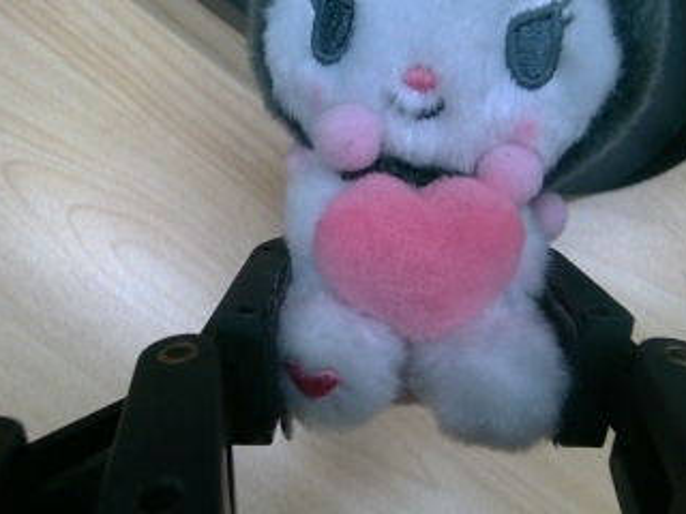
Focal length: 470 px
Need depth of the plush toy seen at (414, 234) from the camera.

0.060 m

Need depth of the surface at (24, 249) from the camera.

0.180 m

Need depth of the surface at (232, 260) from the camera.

0.180 m

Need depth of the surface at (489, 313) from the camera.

0.065 m

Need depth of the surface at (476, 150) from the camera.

0.059 m

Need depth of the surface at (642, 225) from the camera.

0.179 m

